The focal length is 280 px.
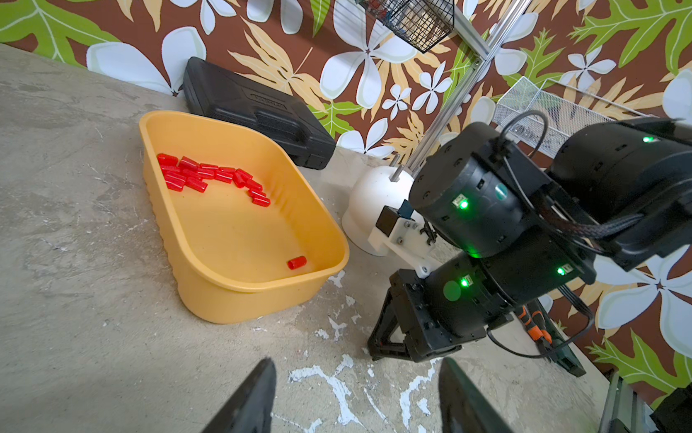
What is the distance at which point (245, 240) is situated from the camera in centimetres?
32.6

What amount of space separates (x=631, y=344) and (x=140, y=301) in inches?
34.45

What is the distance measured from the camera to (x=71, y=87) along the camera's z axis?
1.239 ft

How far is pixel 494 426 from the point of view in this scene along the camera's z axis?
6.4 centimetres

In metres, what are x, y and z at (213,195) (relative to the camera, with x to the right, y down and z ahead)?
(-0.163, -0.024, 0.354)

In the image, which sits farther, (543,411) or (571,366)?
(571,366)

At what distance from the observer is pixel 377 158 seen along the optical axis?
33.48 inches

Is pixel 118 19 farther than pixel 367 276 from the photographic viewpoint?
Yes

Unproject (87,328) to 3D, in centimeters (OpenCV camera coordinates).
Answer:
(-17.6, 7.2, 20.0)

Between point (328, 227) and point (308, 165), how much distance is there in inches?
9.42

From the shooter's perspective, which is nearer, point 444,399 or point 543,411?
point 444,399

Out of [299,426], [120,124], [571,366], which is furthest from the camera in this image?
[571,366]

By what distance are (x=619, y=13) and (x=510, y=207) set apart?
804 mm

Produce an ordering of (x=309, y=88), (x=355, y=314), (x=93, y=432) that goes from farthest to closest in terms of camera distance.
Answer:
(x=309, y=88) → (x=355, y=314) → (x=93, y=432)

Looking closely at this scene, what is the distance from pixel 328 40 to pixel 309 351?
0.576 m

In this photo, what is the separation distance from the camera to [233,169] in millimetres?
397

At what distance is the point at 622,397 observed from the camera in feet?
1.698

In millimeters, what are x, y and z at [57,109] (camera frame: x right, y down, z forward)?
(-329, -115, 336)

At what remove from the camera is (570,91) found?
66.3 cm

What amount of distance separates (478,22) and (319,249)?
0.785 metres

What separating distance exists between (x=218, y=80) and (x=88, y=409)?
17.23 inches

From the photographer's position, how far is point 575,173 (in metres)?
0.181

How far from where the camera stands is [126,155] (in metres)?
0.337
